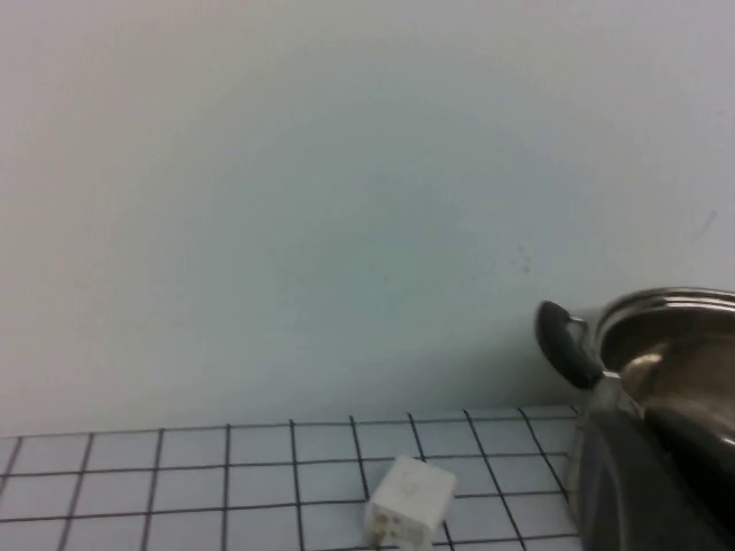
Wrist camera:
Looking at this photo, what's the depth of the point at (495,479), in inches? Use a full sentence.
The depth of the point at (495,479) is 21.1 in.

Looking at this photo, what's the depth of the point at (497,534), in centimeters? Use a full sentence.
The estimated depth of the point at (497,534) from the camera is 48.5 cm.

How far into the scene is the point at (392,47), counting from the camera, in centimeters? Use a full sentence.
The camera is separated from the point at (392,47) by 43.8 cm.

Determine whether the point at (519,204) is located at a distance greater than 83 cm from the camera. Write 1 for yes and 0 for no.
0

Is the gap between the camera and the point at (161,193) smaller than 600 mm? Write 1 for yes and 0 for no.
1

